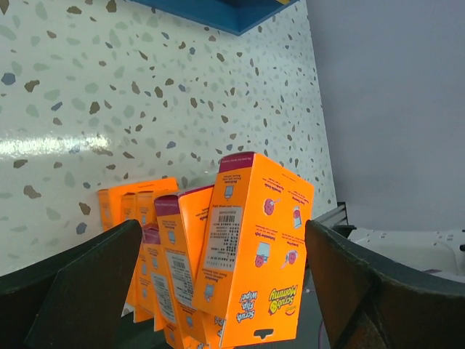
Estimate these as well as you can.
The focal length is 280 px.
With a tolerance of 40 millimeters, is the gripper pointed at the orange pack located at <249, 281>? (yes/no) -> No
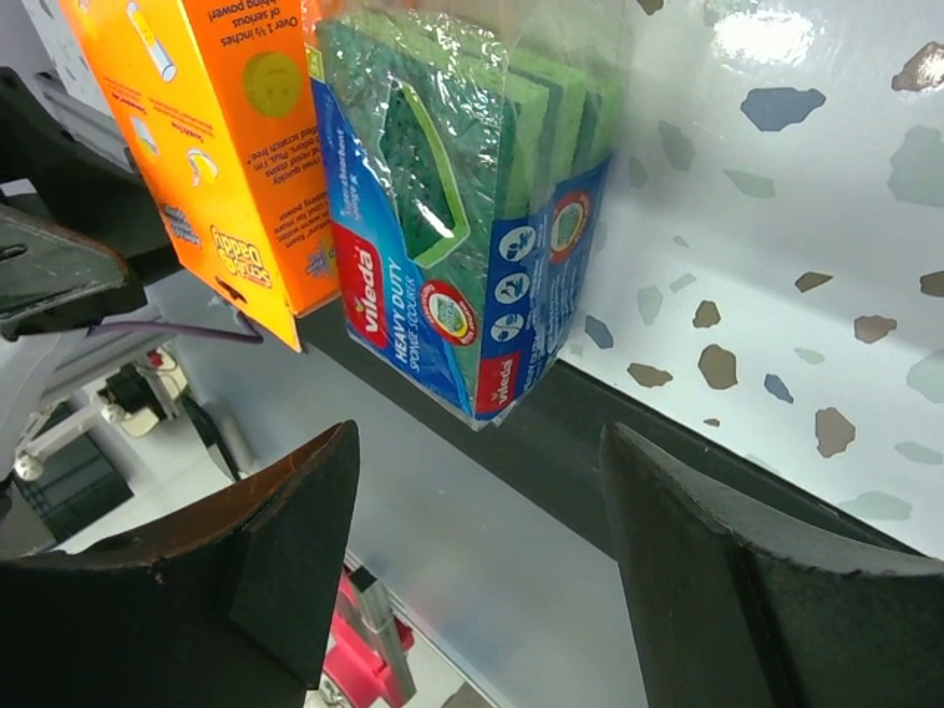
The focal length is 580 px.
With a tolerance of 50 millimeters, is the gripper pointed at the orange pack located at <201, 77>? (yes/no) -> No
